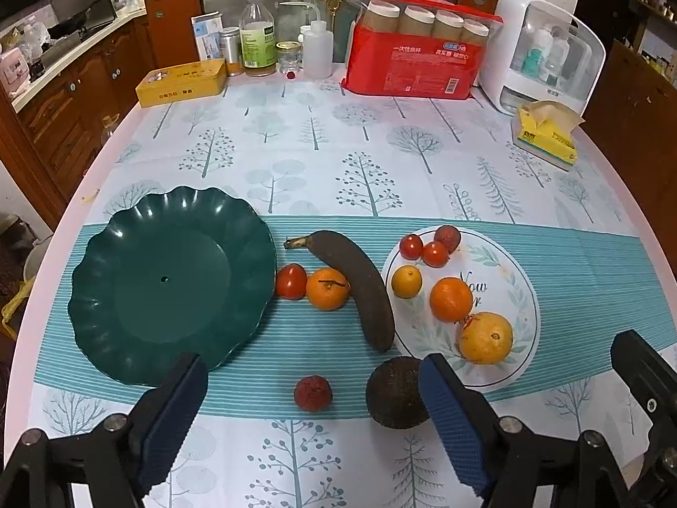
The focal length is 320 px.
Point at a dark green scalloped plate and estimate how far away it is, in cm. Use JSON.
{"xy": [178, 273], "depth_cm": 32.7}
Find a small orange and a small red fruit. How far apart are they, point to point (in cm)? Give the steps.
Small orange: pixel (326, 290), depth ≈ 29.0 cm
Small red fruit: pixel (312, 392), depth ≈ 24.8 cm
Gap in the image plane ≈ 8.2 cm
Depth gap = 29.0 − 24.8 = 4.2 cm
Total distance = √(gap in the image plane² + depth gap²) = √(8.2² + 4.2²) = 9.2 cm
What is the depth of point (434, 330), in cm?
30.3
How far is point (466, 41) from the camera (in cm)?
43.3
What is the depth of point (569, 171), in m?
0.464
